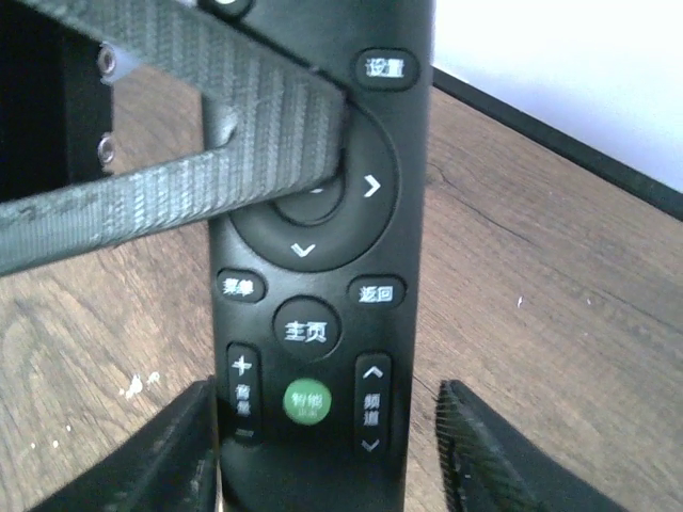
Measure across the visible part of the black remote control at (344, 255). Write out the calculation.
Physical span ≈ 3.7 cm
Edges: (211, 247), (419, 261)
Span in pixels = √((419 - 211)² + (261 - 247)²) = 208 px
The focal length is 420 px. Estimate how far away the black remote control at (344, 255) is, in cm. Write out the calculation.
Depth = focal length · physical span / span in pixels = 420 · 3.7 / 208 = 7.5 cm
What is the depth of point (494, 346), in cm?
28.1
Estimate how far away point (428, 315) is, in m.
0.298
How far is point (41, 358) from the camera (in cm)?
32.4
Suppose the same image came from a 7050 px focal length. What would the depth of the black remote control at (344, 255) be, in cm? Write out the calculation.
Depth = focal length · physical span / span in pixels = 7050 · 3.7 / 208 = 125.4 cm
